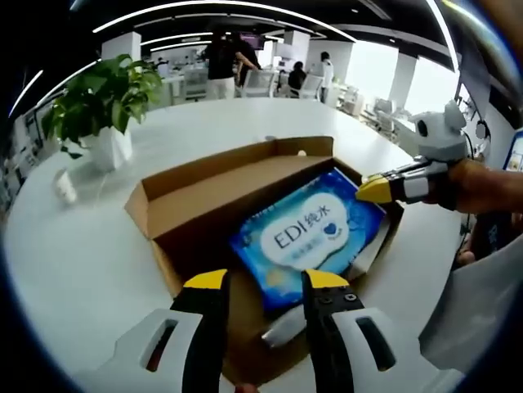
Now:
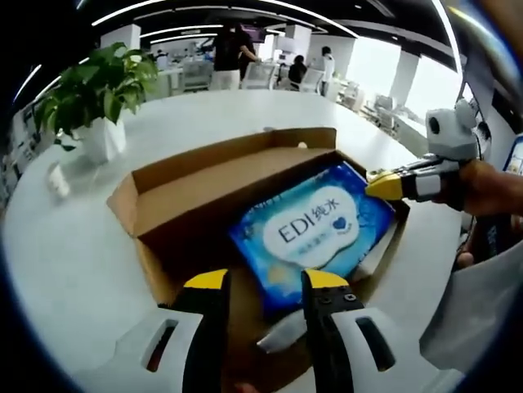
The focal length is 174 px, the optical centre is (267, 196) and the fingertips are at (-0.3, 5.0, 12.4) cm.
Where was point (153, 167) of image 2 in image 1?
[163, 175]
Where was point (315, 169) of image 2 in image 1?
[308, 177]
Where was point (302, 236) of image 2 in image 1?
[296, 242]
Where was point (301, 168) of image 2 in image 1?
[297, 176]
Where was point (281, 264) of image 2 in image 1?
[278, 268]
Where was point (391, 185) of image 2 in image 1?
[380, 189]
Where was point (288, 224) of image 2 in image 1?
[282, 231]
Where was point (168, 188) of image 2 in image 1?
[176, 196]
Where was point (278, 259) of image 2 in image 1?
[274, 263]
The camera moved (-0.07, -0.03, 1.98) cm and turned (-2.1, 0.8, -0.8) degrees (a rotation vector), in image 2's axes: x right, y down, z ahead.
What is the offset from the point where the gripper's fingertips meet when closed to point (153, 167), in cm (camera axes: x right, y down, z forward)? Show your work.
Same point in image 1: (163, 175)
Lens distortion: too large to triangulate
Estimated depth ≈ 22.9 cm
Right of the camera ≈ -18.1 cm
Down from the camera ≈ -4.5 cm
Offset = (right, down, depth) − fingertips = (-18.1, -4.5, 22.9) − (-0.3, 5.0, 12.4) = (-17.8, -9.5, 10.5) cm
Is that point where the fingertips would close? no
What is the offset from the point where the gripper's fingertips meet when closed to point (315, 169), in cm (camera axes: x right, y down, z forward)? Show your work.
Same point in image 1: (308, 177)
Lens distortion: small
With the camera's turn undone = (308, 177) rotated by (2.1, -0.8, 0.8) degrees = (306, 171)
Disparity in x = 306 − 315 = -9 px, too small to triangulate
Estimated depth ≈ 24.2 cm
Right of the camera ≈ 7.0 cm
Down from the camera ≈ -3.9 cm
Offset = (right, down, depth) − fingertips = (7.0, -3.9, 24.2) − (-0.3, 5.0, 12.4) = (7.3, -8.9, 11.8) cm
Is that point where the fingertips would close? no
